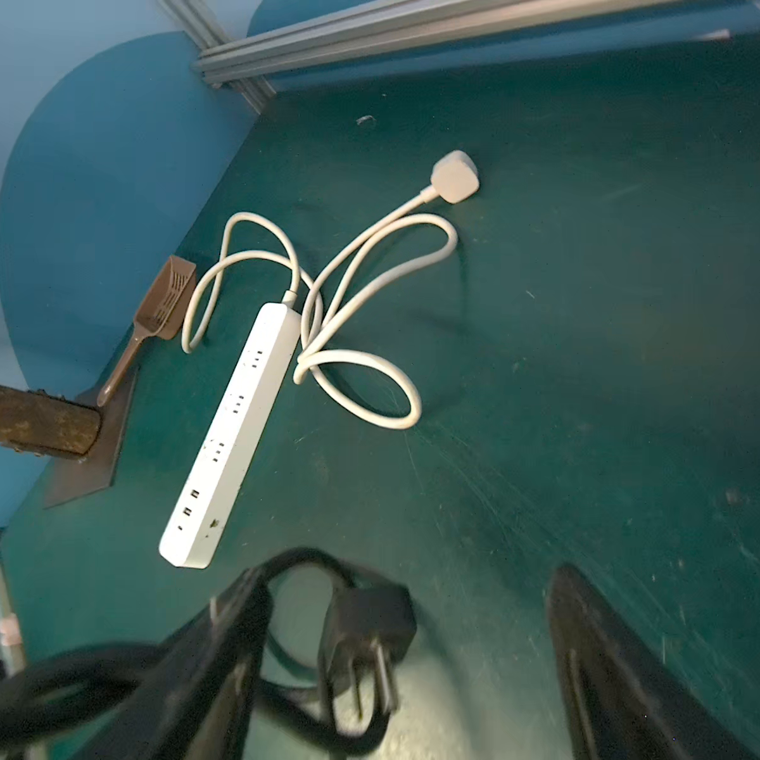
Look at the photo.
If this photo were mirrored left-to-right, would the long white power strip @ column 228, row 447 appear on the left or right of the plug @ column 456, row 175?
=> right
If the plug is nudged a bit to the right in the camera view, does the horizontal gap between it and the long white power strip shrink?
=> no
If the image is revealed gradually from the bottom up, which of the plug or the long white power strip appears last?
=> the plug
